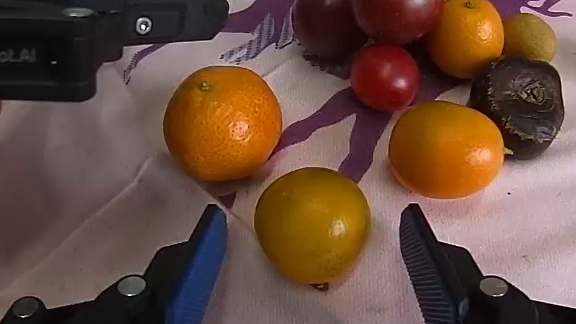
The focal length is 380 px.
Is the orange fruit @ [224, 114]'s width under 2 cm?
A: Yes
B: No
B
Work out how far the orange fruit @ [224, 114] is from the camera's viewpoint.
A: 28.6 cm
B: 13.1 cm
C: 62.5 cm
B
